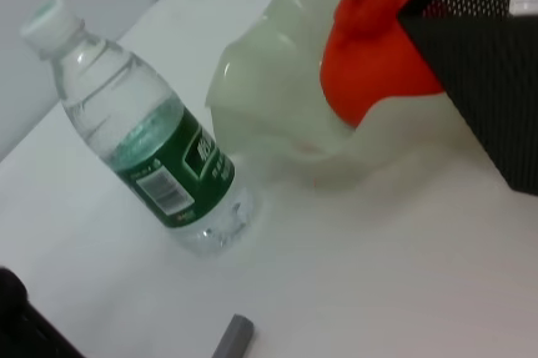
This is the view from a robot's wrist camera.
The span of the bottle at pixel (124, 111) from edge to edge is 5.7 cm.
The actual length of the bottle at pixel (124, 111) is close to 18.1 cm.
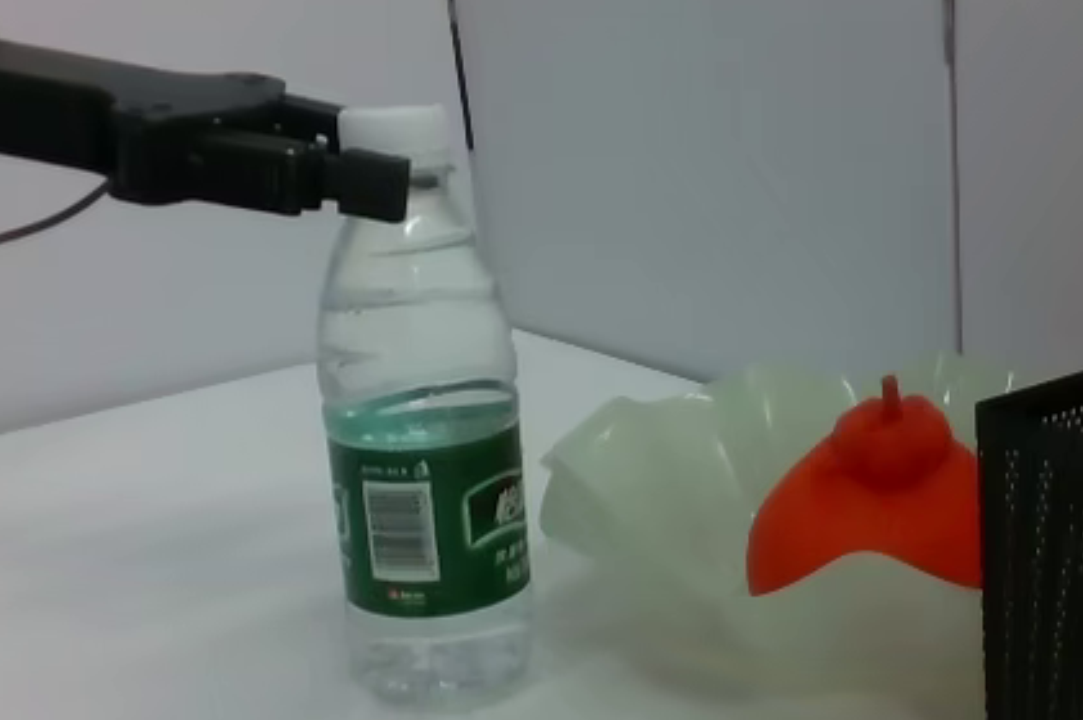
The span of the green label at pixel (433, 520) from edge to edge is 5.8 cm.
